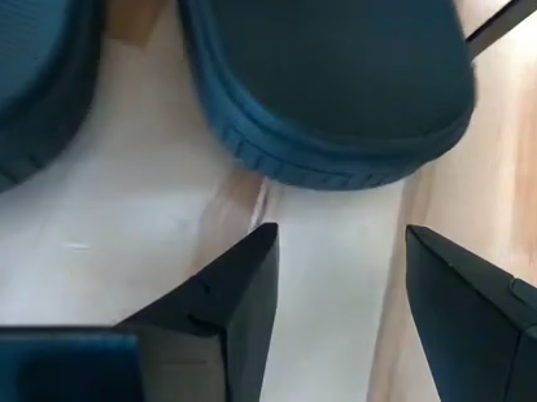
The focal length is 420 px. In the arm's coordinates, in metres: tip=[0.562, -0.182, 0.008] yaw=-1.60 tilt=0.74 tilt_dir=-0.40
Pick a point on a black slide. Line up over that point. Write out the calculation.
Black slide: pixel (321, 52)
Where the gripper would land: (327, 254)
Error right in the image ≈ -0.014 m
Error up in the image ≈ 0.045 m
Image right, in the arm's axes = (cos(yaw), sin(yaw)) = (cos(-1.60), sin(-1.60)) = (-0.029, -1.000)
Image up, in the arm's axes = (-sin(yaw), cos(yaw)) = (1.000, -0.029)
Move = error right × image right + error up × image up = -0.014 × (-0.029, -1.000) + 0.045 × (1.000, -0.029) = (0.045, 0.013) m
Goal = tip + move = (0.562, -0.182) + (0.045, 0.013) = (0.607, -0.169) m
Length of the move = √(0.045² + 0.013²) = 0.047 m
Lined up before the move (within 0.02 m)? 0.047 ≥ 0.02, so no
